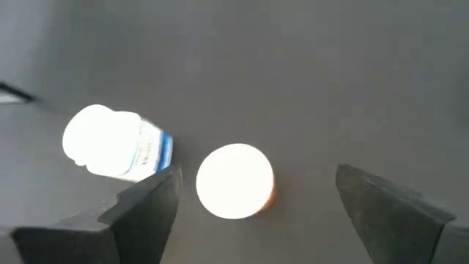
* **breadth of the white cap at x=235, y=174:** 1.9 in
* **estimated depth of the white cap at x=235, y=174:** 5.8 in
